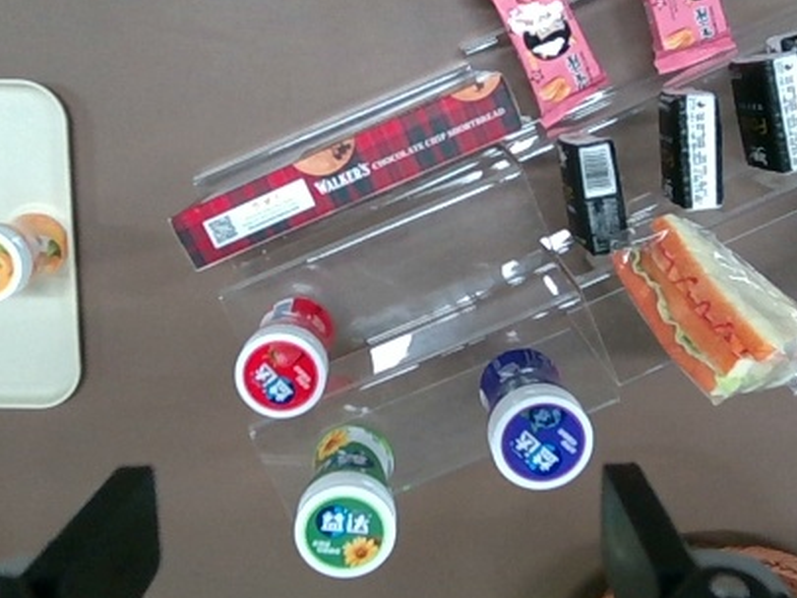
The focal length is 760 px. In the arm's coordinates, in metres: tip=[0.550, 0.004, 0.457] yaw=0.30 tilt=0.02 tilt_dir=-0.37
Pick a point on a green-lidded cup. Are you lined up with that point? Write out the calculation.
Green-lidded cup: at (345, 514)
Going straight down, the gripper lands at: (413, 197)
Offset right in the image ≈ -0.037 m
Offset up in the image ≈ -0.141 m
Image right, in the arm's axes = (cos(yaw), sin(yaw)) = (cos(0.30), sin(0.30)) = (0.955, 0.296)
Image up, in the arm's axes = (-sin(yaw), cos(yaw)) = (-0.296, 0.955)
Move = offset right × image right + offset up × image up = -0.037 × (0.955, 0.296) + (-0.141) × (-0.296, 0.955) = (0.006, -0.146) m
New position = tip + move = (0.550, 0.004) + (0.006, -0.146) = (0.556, -0.142) m
Distance to move = √(0.006² + (-0.146)²) = 0.146 m
Lined up (within 0.02 m)? 0.146 ≥ 0.02, so no
